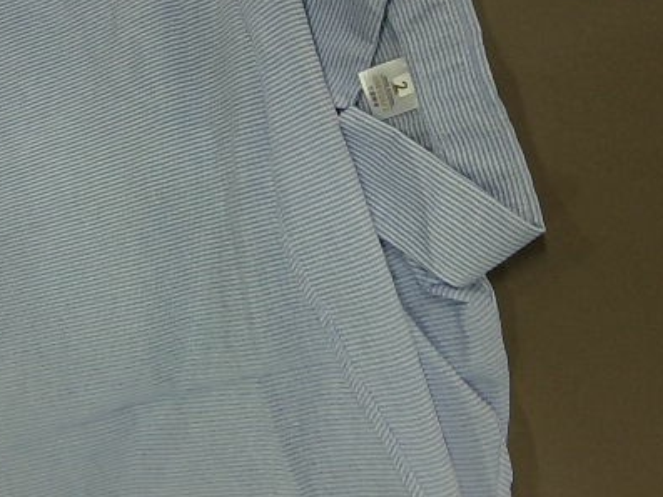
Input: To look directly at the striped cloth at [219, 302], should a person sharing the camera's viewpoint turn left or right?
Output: left
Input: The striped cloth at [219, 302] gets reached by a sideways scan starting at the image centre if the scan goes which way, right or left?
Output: left
